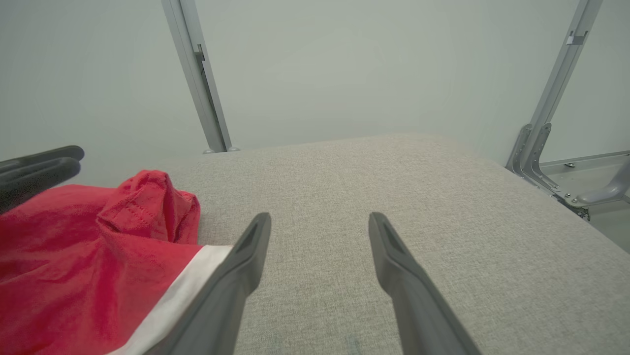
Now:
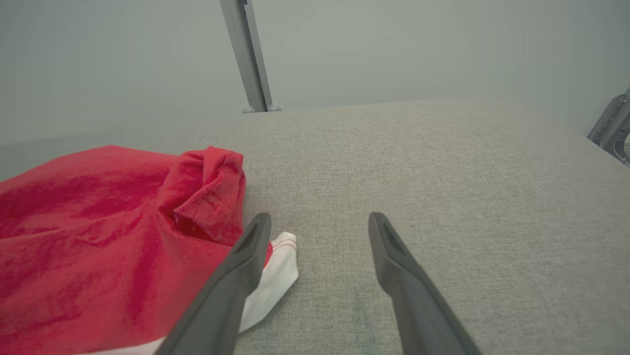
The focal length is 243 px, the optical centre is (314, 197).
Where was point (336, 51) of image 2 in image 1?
[287, 99]
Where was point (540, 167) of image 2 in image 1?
[446, 182]
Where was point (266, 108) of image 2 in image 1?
[225, 149]
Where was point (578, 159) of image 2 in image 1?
[476, 174]
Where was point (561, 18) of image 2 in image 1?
[467, 68]
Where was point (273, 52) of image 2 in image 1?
[231, 101]
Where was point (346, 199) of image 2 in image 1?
[290, 219]
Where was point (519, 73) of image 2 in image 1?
[442, 113]
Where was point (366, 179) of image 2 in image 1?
[308, 201]
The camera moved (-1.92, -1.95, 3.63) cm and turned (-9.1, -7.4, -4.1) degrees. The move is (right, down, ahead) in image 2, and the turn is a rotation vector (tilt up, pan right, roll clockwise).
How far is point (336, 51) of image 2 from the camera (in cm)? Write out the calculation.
Same point in image 1: (287, 99)
Lens distortion: small
With the camera's turn undone = (287, 99) rotated by (9.1, 7.4, 4.1) degrees = (327, 50)
Shift in x = 327 - 336 = -9 px, too small to triangulate
Depth ≈ 58.0 cm
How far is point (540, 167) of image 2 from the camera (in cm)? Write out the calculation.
Same point in image 1: (446, 182)
Lens distortion: too large to triangulate
Depth ≈ 22.3 cm
